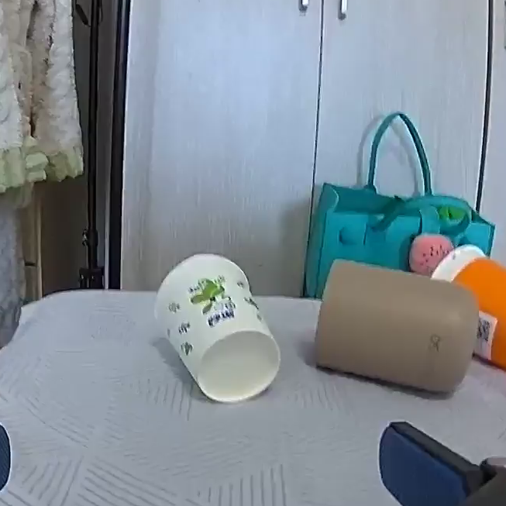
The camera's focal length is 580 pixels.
If this photo were mirrored side-to-side, on which side of centre would the teal bag at <359, 224> be: left or right?
left
If someone who confuses left with right were asked to point at the object on the right here, which would they point at, the tan cup at <403, 328> or the white paper cup at <209, 314>?
the white paper cup
After a horizontal flip of the picture, which one should I tell a viewer is the leftmost, the tan cup at <403, 328> or the white paper cup at <209, 314>?
the tan cup
Moving sideways, through which edge could the teal bag at <359, 224> leave the frame only after the longer trip: left or right?
left
